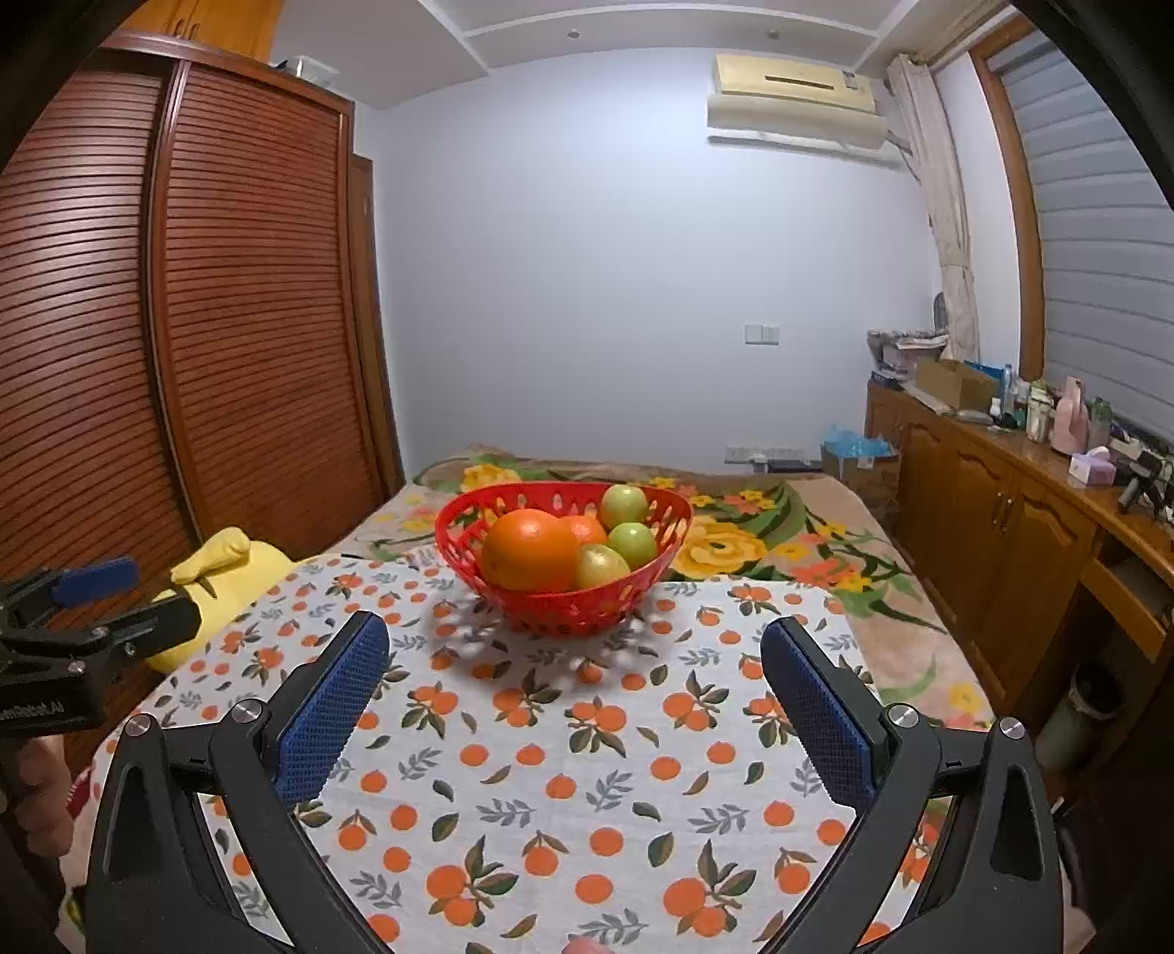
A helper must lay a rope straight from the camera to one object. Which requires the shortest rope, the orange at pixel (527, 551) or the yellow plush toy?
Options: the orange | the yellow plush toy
the orange

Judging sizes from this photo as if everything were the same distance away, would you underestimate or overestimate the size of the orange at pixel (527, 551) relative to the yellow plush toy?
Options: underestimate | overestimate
overestimate

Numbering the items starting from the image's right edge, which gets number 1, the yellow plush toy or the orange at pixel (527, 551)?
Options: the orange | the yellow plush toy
the orange

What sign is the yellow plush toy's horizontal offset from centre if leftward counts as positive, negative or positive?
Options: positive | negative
positive

